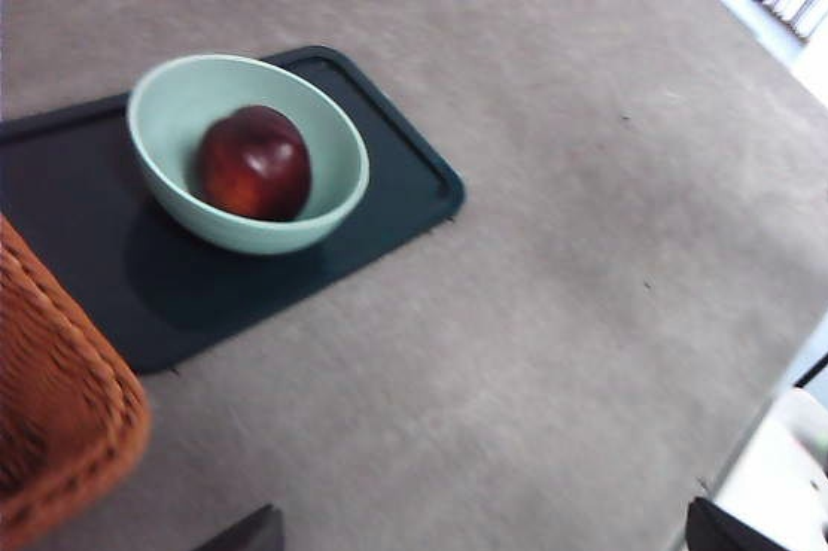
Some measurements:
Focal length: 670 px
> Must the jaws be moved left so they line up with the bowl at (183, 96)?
yes
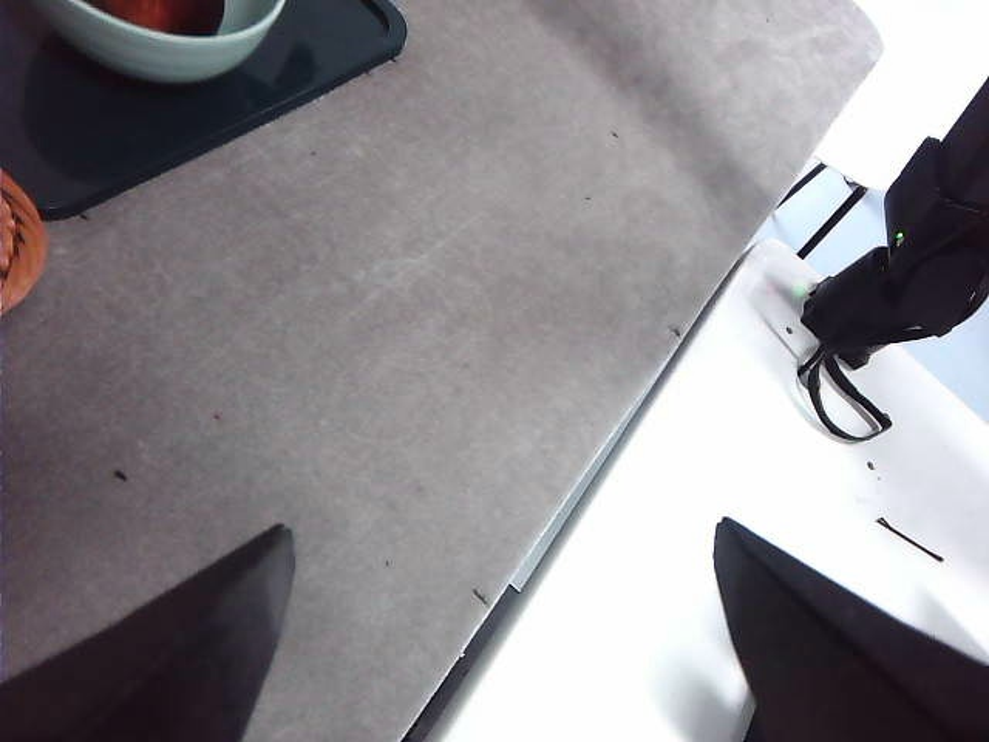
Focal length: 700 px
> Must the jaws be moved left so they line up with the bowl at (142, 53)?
yes
